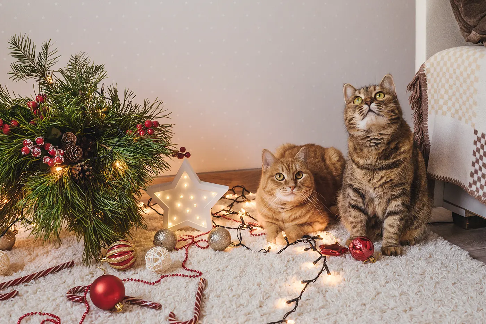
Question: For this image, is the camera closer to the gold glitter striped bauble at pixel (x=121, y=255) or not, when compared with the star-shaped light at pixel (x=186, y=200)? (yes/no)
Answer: yes

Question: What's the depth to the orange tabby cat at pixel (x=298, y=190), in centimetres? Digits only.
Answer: 109.7

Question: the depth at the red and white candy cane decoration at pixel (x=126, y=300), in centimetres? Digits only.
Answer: 86.0

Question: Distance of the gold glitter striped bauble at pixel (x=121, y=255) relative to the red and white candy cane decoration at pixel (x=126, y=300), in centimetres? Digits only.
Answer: 11.1

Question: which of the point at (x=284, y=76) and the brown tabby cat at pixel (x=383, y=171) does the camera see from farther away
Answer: point at (x=284, y=76)

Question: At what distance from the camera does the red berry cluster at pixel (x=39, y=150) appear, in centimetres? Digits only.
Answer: 92.8

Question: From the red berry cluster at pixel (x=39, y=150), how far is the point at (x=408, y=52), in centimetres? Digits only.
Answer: 110.2

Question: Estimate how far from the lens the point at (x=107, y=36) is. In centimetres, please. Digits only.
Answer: 130.3

